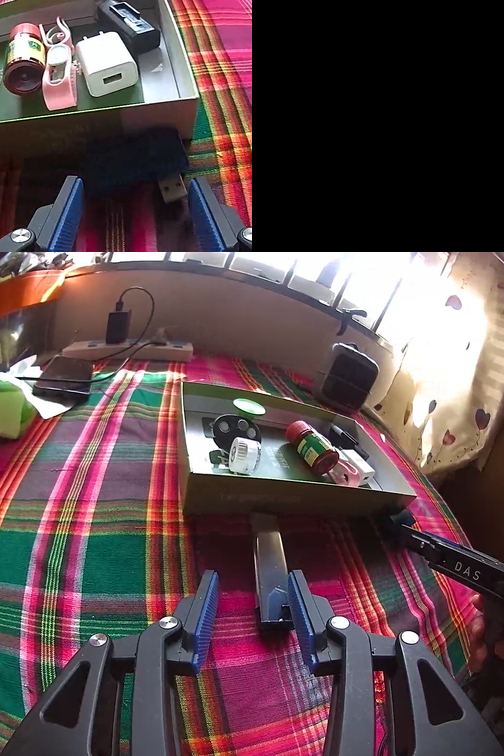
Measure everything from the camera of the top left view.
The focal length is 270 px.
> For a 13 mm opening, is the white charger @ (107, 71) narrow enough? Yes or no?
No
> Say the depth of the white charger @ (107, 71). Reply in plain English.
From the viewpoint of this photo, the white charger @ (107, 71) is 164 mm away.
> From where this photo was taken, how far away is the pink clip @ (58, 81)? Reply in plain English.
The camera's distance to the pink clip @ (58, 81) comes out to 162 mm.
